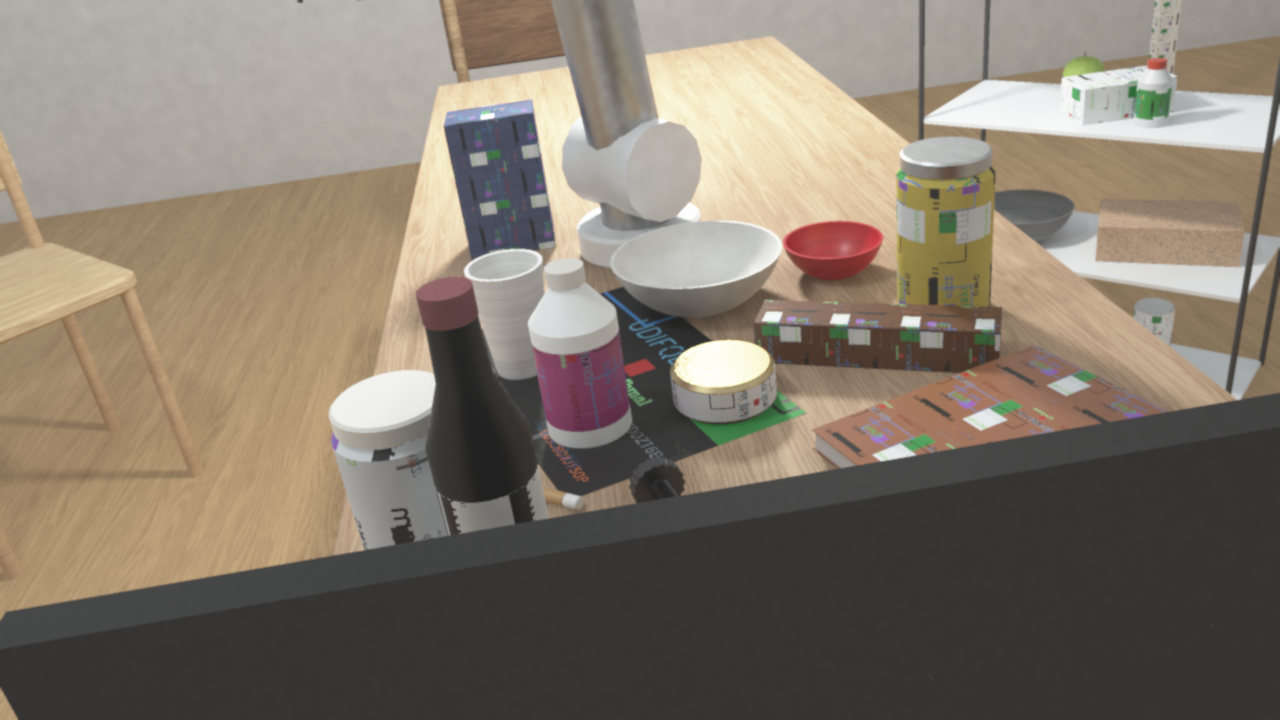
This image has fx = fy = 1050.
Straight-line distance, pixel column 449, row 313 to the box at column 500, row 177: 66.0 cm.
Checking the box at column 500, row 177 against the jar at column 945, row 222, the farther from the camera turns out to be the box.
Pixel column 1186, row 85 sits 378.0 cm from the camera.
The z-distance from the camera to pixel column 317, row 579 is 35.5 cm.
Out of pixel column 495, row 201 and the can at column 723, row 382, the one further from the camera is pixel column 495, row 201.
